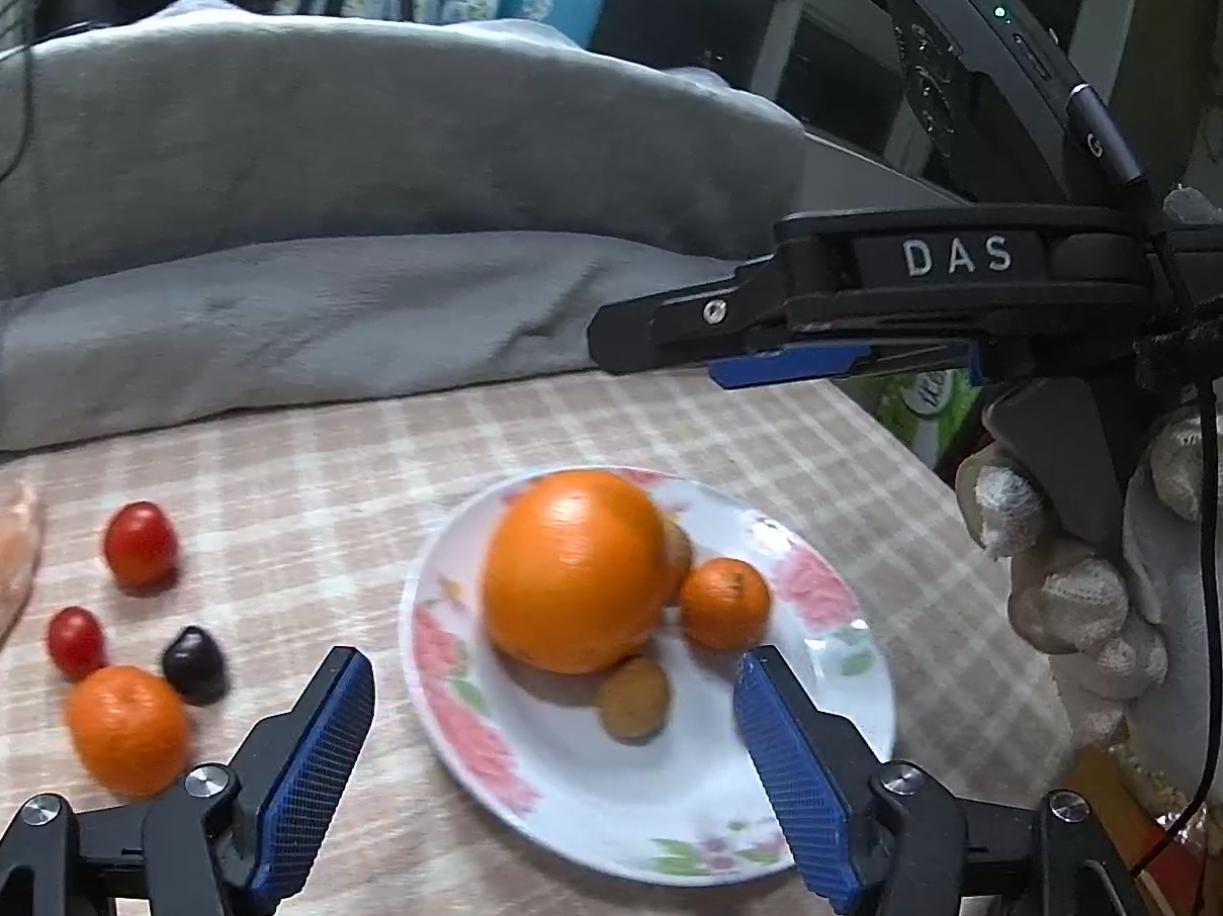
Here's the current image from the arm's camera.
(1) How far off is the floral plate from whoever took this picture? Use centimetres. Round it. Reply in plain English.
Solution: The camera is separated from the floral plate by 18 cm.
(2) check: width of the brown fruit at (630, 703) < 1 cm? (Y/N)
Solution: N
